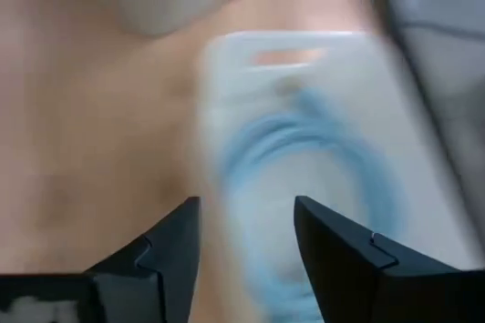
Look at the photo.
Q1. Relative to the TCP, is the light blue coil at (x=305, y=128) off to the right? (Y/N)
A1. Y

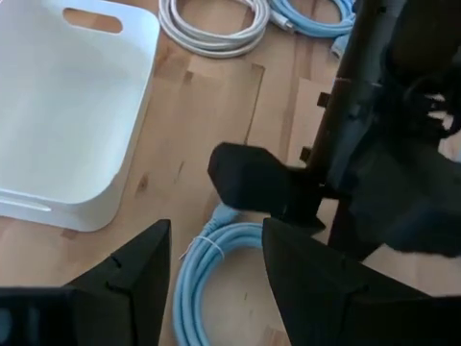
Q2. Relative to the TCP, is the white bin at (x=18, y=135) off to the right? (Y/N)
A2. N

